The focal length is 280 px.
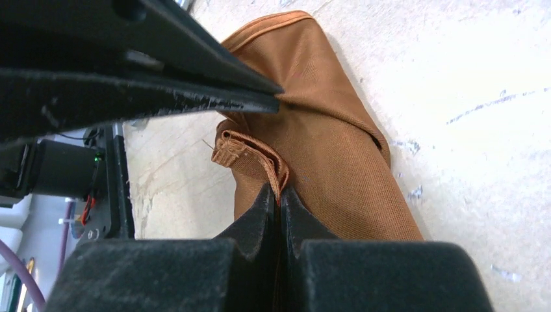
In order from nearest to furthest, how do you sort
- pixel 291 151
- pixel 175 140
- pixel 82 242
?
pixel 291 151, pixel 175 140, pixel 82 242

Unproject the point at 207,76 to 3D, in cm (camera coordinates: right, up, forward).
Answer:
(-2.8, 3.2, 10.7)

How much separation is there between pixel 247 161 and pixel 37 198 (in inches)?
25.47

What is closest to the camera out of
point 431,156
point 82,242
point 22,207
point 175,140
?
point 431,156

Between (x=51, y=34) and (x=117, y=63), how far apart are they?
0.017 meters

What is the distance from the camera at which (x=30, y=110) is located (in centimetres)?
7.1

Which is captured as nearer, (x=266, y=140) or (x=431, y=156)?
(x=431, y=156)

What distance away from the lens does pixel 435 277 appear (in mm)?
31

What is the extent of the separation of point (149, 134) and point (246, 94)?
8.45 inches

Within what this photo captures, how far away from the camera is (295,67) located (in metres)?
0.145

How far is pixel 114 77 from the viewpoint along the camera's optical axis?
84 millimetres

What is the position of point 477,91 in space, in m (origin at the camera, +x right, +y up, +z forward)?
(0.075, 0.026, 0.107)

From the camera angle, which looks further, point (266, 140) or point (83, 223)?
point (83, 223)

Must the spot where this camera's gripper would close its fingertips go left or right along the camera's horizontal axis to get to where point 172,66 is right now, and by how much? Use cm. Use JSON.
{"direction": "left", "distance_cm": 3.5}

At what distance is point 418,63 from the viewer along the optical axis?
0.124m

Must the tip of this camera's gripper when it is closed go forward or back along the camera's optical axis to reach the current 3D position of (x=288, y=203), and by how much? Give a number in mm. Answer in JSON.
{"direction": "back", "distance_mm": 38}

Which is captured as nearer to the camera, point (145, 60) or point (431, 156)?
point (145, 60)

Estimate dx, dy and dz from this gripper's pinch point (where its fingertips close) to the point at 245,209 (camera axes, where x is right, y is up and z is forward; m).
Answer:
(-0.019, -0.013, 0.015)

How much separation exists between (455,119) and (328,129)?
51 millimetres

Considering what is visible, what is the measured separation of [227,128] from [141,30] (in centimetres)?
8.1

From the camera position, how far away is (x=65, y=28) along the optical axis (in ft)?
0.221

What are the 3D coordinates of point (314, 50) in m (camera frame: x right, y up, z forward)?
(0.017, 0.055, 0.141)

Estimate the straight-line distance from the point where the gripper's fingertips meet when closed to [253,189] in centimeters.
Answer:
1.6

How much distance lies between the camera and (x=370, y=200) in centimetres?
11.3

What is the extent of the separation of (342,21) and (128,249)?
0.161 metres

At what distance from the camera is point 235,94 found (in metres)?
0.120

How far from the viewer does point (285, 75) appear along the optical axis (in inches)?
5.74
